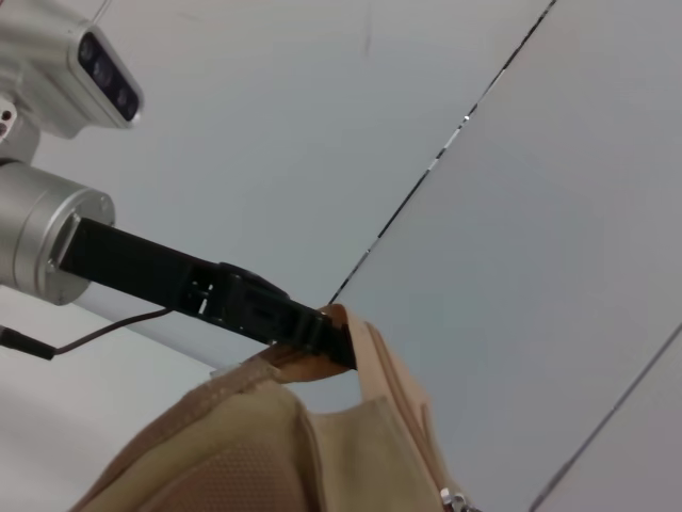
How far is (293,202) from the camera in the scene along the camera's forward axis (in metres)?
0.794

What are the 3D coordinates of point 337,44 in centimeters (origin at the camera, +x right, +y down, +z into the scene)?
(-1.2, -24.2, 73.6)

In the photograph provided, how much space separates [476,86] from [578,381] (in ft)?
1.342

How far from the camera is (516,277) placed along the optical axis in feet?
2.195

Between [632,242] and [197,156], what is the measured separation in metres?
0.463

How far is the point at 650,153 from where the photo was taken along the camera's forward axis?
2.045 feet

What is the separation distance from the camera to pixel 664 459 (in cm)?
48.8

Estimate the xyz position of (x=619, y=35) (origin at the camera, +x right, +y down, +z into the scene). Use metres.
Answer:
(0.301, -0.246, 0.723)

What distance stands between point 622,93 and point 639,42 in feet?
0.215

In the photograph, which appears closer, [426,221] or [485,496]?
[485,496]

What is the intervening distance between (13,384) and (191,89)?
0.345 meters

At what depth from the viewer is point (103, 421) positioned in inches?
23.75

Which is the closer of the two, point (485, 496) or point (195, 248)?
point (485, 496)

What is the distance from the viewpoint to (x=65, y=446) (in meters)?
0.543

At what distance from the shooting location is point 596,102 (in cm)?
70.3

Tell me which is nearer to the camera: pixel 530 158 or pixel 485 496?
pixel 485 496

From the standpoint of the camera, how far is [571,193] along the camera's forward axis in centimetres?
66.9
